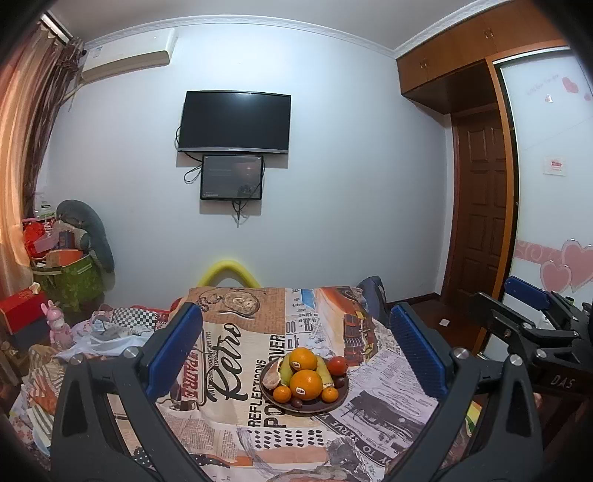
So how far away from us is the spot at pixel <380, 364> in this picture?
=> approximately 0.49 meters
What's the distance to the spot at pixel <331, 316> from the camera position?
=> approximately 0.72 meters
Which one is closer to the lens, the spot at pixel <233, 104> or the spot at pixel <371, 194>, in this image?
=> the spot at pixel <233, 104>
how far is the spot at pixel <331, 316> from the spot at pixel <242, 115> in real life
=> approximately 1.29 meters
Straight-line distance, the spot at pixel <482, 207> to the spot at pixel <150, 330>?
=> approximately 2.52 meters
Guess how far the spot at pixel <482, 207> is from the lens.
=> approximately 1.56 meters
